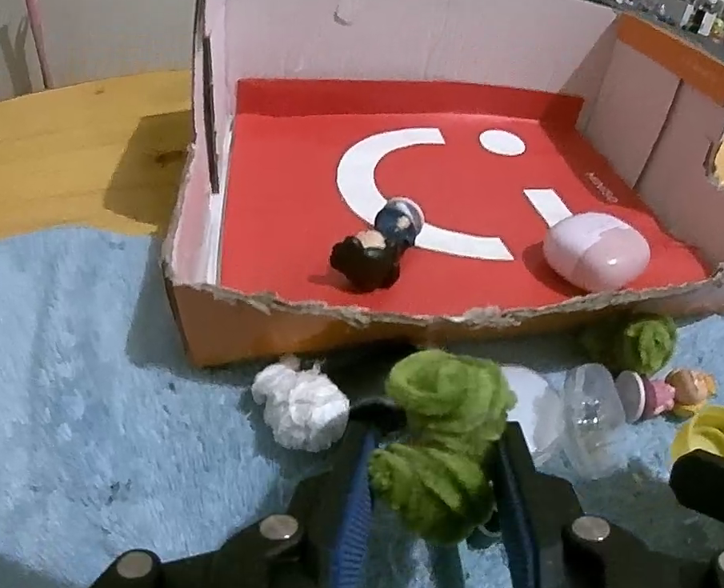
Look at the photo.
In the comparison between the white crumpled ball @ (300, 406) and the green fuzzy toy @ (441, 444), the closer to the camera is the green fuzzy toy.
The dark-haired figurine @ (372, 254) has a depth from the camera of 0.193m.
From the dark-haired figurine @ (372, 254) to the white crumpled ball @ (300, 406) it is 0.073m.
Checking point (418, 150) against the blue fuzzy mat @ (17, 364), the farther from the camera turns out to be point (418, 150).
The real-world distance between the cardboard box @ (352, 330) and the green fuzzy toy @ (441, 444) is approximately 0.054m.
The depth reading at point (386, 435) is 0.118m.
